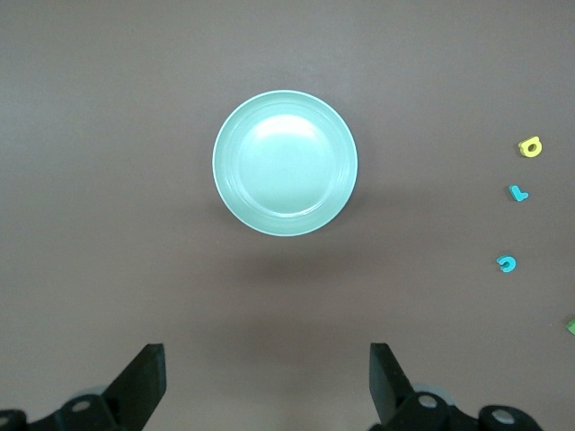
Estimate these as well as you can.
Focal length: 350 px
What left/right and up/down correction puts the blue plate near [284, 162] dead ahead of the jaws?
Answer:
0.001 m right, 0.114 m up
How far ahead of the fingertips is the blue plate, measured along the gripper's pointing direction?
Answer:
0.338 m
